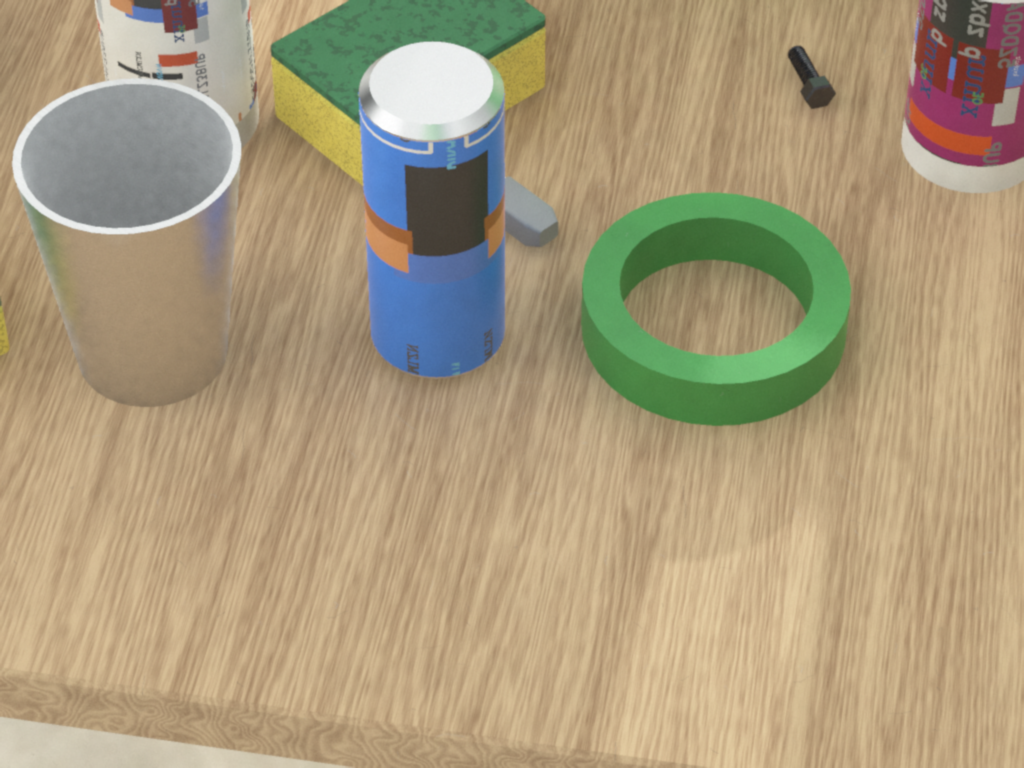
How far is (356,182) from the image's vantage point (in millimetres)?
1241

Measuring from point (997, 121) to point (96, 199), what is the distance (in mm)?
363

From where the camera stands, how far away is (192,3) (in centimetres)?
118.4

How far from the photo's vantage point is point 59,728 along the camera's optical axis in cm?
201.7

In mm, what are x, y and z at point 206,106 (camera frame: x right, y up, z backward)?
(-115, 104, -1116)

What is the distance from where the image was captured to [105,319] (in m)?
1.112

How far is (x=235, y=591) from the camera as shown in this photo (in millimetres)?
1093

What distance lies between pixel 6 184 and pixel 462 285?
228mm

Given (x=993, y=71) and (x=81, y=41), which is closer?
(x=993, y=71)

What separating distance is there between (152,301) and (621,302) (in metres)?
0.185

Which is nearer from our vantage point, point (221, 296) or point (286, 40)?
point (221, 296)

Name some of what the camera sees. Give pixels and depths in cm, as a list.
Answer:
- can [434,207]: 109.2 cm

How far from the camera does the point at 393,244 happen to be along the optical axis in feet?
3.649

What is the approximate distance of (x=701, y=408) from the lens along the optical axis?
1142 mm

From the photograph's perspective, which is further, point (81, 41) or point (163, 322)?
point (81, 41)

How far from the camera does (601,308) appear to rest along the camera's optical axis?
1.158 m

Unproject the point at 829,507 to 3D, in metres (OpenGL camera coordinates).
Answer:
(0.119, -0.046, -1.121)

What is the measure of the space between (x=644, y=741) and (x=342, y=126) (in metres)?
0.313
